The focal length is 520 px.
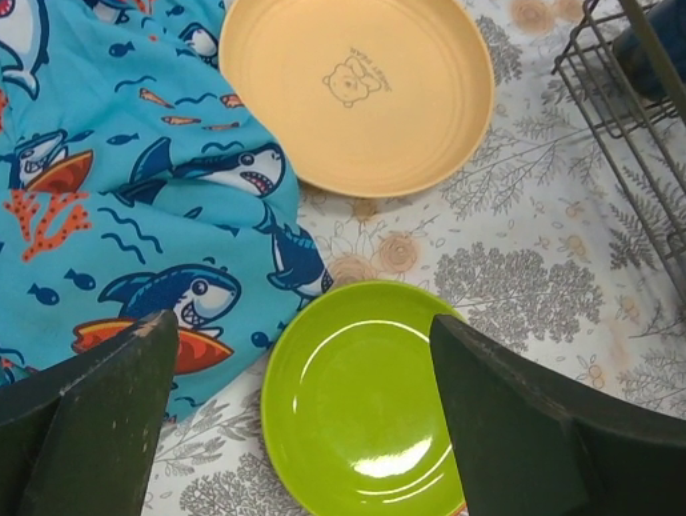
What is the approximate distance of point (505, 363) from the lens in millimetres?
106

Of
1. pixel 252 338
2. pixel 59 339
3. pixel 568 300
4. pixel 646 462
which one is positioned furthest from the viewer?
pixel 568 300

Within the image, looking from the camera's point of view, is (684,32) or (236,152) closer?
(236,152)

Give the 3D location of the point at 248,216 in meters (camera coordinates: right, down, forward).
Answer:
(-0.054, -0.024, 0.297)

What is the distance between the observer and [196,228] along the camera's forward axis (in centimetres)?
27.4

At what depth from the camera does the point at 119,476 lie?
103 mm

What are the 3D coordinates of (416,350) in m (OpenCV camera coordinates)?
(0.048, 0.061, 0.349)

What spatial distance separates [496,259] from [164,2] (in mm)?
299

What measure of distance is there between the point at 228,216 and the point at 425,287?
0.148 metres

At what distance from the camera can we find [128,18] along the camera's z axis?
331mm

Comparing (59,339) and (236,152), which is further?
(236,152)

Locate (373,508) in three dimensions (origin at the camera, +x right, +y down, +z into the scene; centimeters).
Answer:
(1.8, 15.0, 31.3)

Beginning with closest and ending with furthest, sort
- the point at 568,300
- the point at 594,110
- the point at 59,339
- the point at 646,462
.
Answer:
1. the point at 646,462
2. the point at 59,339
3. the point at 568,300
4. the point at 594,110

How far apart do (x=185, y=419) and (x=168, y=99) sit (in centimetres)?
19.5

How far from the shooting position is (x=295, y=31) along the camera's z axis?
0.386m

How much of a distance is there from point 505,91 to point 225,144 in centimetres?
24.5

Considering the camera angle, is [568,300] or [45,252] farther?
[568,300]

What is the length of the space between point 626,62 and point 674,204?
12.2 cm

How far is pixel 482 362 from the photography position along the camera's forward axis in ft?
0.356

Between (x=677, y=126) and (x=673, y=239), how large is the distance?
0.105 m

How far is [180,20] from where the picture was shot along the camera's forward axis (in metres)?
0.361

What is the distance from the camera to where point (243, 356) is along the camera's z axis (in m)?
0.301

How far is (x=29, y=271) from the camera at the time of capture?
239 millimetres
